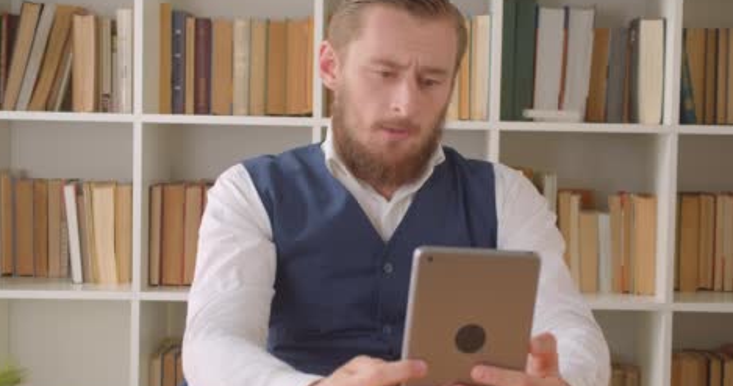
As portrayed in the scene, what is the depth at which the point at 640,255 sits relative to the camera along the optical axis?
2.74 metres

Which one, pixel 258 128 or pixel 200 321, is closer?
pixel 200 321

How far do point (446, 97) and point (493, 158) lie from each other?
3.12 feet

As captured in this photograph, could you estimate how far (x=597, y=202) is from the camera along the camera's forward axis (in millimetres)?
2985

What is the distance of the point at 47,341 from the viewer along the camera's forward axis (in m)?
3.05

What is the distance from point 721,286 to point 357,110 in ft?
5.02

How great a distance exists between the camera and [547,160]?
2988mm

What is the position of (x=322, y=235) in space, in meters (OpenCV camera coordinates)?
(-0.07, 0.07, 1.74)

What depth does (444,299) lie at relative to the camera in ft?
3.32

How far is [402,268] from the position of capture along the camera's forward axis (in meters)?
1.74

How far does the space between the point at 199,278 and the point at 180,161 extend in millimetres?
1456

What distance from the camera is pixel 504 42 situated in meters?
2.70

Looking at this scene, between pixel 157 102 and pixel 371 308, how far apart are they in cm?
124

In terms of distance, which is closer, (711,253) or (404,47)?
(404,47)

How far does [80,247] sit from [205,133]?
483mm

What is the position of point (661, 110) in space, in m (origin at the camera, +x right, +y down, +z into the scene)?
(0.77, -0.21, 2.67)

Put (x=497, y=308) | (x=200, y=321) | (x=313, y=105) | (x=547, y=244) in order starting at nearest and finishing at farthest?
(x=497, y=308) → (x=200, y=321) → (x=547, y=244) → (x=313, y=105)

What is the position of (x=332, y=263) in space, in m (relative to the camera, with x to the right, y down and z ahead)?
(-0.06, 0.12, 1.74)

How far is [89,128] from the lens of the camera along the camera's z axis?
3011 millimetres

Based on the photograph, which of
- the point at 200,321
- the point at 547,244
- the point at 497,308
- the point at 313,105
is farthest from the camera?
the point at 313,105

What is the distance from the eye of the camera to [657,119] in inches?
105

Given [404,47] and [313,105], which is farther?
[313,105]

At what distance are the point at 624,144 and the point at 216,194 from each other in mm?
1592
